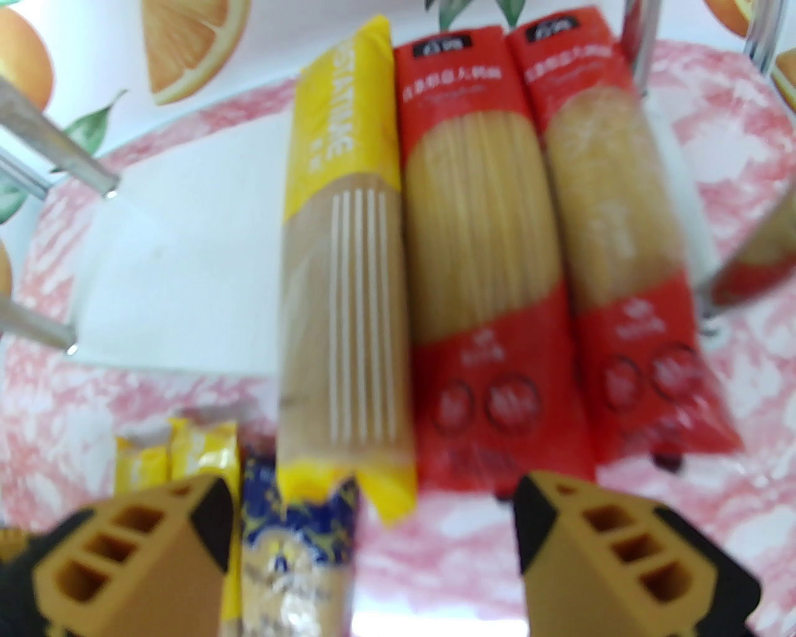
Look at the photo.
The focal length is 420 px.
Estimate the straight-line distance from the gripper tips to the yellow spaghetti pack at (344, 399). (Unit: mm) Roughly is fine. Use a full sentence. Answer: Right now, the yellow spaghetti pack at (344, 399) is 70 millimeters from the gripper tips.
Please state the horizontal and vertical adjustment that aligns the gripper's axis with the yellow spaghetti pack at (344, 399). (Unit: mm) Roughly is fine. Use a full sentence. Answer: In the tool frame, pointing the fingers straight at the yellow spaghetti pack at (344, 399) calls for a shift of 13 millimeters to the left and 21 millimeters down.
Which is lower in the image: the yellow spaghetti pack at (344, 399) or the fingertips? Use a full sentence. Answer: The fingertips are lower in the image.
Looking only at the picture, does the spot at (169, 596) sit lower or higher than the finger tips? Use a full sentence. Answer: In the picture, the spot at (169, 596) appears lower than the finger tips.
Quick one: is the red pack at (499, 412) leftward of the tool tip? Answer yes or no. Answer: No.
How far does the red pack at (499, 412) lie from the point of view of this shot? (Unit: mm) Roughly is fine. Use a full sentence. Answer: The estimated depth of the red pack at (499, 412) from the camera is 140 millimeters.
